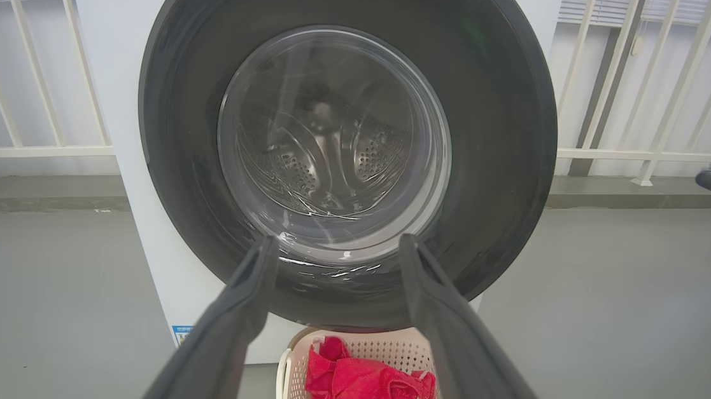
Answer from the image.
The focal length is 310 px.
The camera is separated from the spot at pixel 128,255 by 88.2 centimetres.
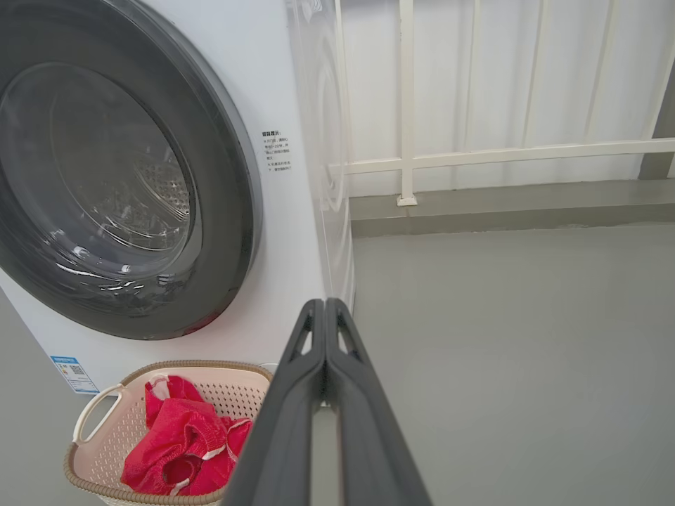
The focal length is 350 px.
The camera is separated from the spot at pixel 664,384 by 64.0 centimetres.
